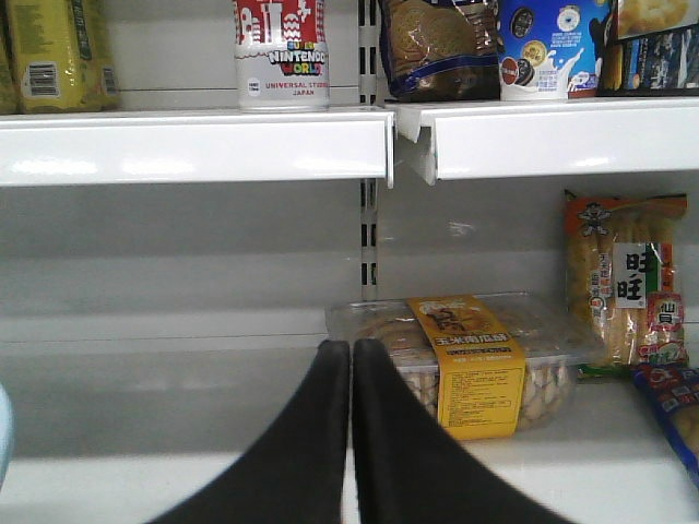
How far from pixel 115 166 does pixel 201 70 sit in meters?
0.347

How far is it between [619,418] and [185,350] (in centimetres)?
48.7

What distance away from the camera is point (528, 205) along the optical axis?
2.060ft

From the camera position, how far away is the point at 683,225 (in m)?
0.624

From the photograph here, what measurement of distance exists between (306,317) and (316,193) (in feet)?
0.512

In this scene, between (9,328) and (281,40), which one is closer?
(281,40)

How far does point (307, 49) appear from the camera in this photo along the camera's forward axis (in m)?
0.312

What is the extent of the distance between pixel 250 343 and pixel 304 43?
441mm

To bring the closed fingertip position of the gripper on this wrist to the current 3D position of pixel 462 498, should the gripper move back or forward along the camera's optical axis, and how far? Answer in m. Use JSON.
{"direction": "back", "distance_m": 0.059}

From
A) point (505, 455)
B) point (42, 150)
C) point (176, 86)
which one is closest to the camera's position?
point (42, 150)

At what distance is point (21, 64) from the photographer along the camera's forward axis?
448 millimetres

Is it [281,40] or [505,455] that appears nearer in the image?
[281,40]

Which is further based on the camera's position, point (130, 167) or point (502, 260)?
point (502, 260)

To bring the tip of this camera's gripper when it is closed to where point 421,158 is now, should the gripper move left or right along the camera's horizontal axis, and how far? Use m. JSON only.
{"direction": "right", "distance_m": 0.035}

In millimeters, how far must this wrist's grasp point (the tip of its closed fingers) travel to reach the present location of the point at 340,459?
48

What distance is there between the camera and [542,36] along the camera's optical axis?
0.359m

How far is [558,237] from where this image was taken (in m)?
0.638

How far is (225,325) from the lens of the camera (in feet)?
2.185

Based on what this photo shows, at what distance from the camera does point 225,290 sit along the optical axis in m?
0.653

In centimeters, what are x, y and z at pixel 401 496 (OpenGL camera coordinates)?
(0.6, -2.9, -6.2)

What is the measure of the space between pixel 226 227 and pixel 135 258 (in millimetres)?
116

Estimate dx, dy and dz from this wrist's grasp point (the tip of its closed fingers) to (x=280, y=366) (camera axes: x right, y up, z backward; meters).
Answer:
(-0.082, -0.109, -0.503)

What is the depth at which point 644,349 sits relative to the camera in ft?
1.917

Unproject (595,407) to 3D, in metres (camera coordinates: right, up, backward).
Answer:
(0.238, -0.157, -0.525)

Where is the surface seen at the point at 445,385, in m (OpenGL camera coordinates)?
(0.081, -0.119, -0.460)

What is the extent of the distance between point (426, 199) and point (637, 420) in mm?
308

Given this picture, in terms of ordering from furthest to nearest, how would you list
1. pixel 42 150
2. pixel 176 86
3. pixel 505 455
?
pixel 176 86 > pixel 505 455 > pixel 42 150
